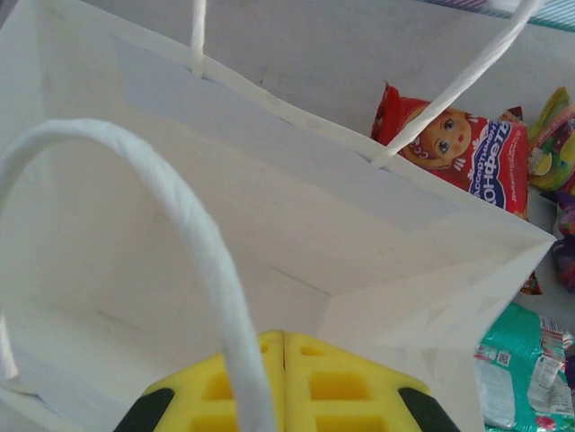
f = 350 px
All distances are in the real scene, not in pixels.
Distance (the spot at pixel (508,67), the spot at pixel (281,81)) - 34.9 centimeters.
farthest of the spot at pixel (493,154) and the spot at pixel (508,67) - The spot at pixel (508,67).
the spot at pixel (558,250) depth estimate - 42.1 centimeters.
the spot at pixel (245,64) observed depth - 44.6 centimeters.
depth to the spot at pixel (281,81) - 44.8 centimeters.
